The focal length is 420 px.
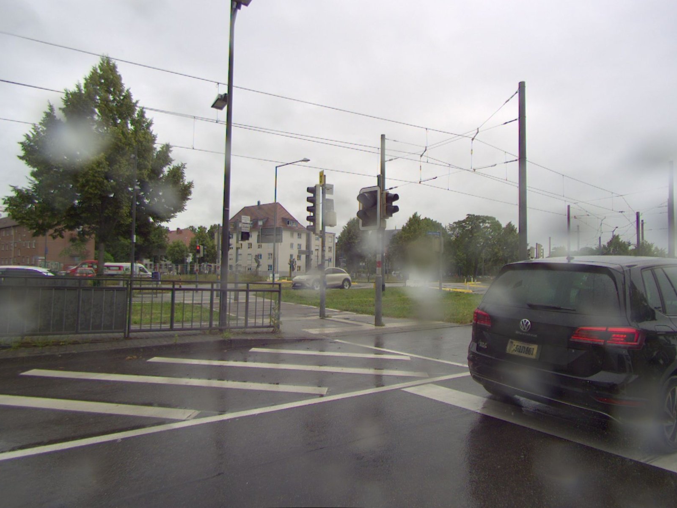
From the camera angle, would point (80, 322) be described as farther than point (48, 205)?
No

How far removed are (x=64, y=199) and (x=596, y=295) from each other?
28.8 meters

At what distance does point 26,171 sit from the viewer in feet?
82.3

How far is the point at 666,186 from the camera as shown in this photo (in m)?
30.4

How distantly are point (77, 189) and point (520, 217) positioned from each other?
2619 centimetres

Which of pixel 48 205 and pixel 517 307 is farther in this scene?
pixel 48 205

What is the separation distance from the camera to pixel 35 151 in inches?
976

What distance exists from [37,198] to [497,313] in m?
29.8

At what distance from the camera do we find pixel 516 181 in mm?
17183

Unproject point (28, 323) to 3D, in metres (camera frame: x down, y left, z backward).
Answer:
(0.99, 4.59, -5.95)

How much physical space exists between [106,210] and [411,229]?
188 ft

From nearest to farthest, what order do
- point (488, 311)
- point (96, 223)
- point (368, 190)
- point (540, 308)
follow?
1. point (540, 308)
2. point (488, 311)
3. point (368, 190)
4. point (96, 223)

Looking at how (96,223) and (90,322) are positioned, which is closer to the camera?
(90,322)

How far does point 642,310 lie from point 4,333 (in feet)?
25.3

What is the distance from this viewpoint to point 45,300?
20.2 feet

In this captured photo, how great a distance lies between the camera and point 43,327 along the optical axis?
243 inches

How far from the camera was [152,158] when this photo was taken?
28392 millimetres

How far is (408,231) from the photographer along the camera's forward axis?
75678mm

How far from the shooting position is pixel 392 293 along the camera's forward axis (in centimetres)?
2179

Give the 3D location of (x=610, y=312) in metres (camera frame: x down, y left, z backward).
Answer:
(0.45, -2.15, -3.41)

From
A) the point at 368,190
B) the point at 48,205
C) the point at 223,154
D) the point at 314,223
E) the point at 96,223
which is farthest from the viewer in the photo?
the point at 96,223

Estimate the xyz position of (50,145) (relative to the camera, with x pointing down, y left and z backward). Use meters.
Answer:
(-6.18, 17.13, -24.02)

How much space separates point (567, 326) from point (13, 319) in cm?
712
